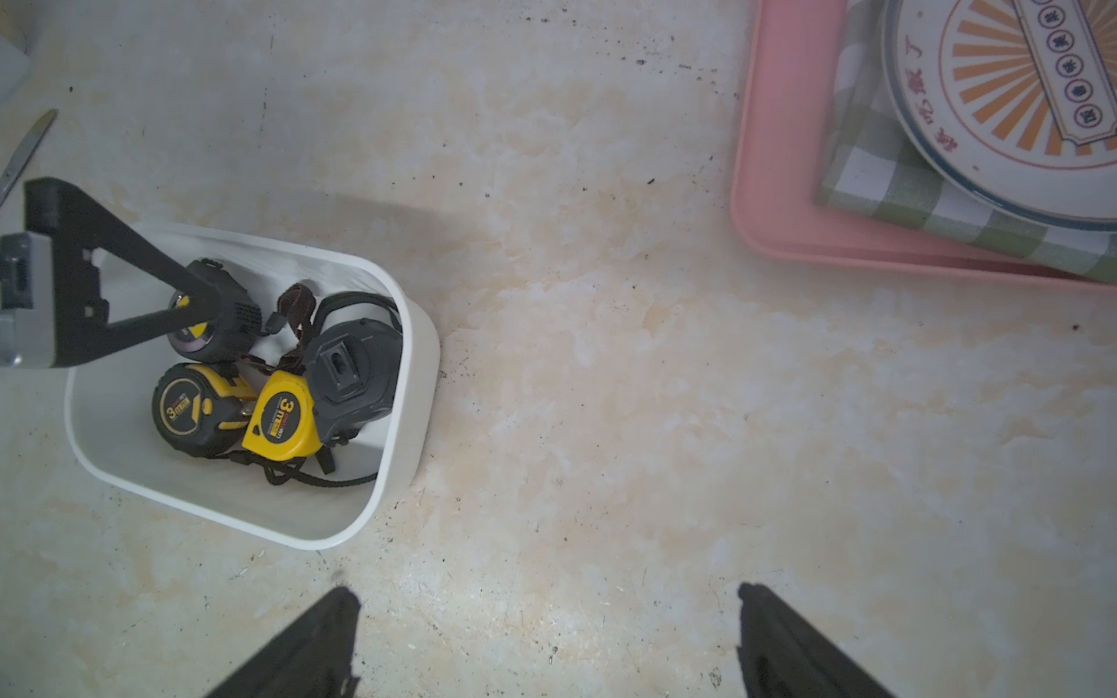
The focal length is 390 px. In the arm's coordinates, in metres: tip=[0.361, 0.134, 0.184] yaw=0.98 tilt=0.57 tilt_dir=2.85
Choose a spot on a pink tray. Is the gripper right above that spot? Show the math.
Pink tray: at (789, 228)
Spot straight below the gripper: (600, 472)
Gap right in the image ~ 0.121 m
Gap up in the image ~ 0.148 m
Image right, in the arm's axes = (cos(yaw), sin(yaw)) = (cos(0.98), sin(0.98)) = (0.557, 0.830)
Image up, in the arm's axes = (-sin(yaw), cos(yaw)) = (-0.830, 0.557)
Move = gap right * image right + gap up * image up = 0.121 * (0.557, 0.830) + 0.148 * (-0.830, 0.557) = (-0.055, 0.183) m
Target = tip + move = (0.361, 0.134) + (-0.055, 0.183) = (0.306, 0.317) m
Length of the move = sqrt((-0.055)**2 + 0.183**2) = 0.191 m
Lined up (within 0.02 m)? 0.191 >= 0.02, so no
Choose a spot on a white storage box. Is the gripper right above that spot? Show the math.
White storage box: at (114, 427)
Spot straight below the gripper: (600, 472)
Gap right in the image ~ -0.326 m
Gap up in the image ~ 0.028 m
Image right, in the arm's axes = (cos(yaw), sin(yaw)) = (cos(0.98), sin(0.98)) = (0.557, 0.830)
Image up, in the arm's axes = (-sin(yaw), cos(yaw)) = (-0.830, 0.557)
Move = gap right * image right + gap up * image up = -0.326 * (0.557, 0.830) + 0.028 * (-0.830, 0.557) = (-0.205, -0.255) m
Target = tip + move = (0.361, 0.134) + (-0.205, -0.255) = (0.156, -0.121) m
Length of the move = sqrt((-0.205)**2 + (-0.255)**2) = 0.327 m
Lined up (within 0.02 m)? 0.327 >= 0.02, so no
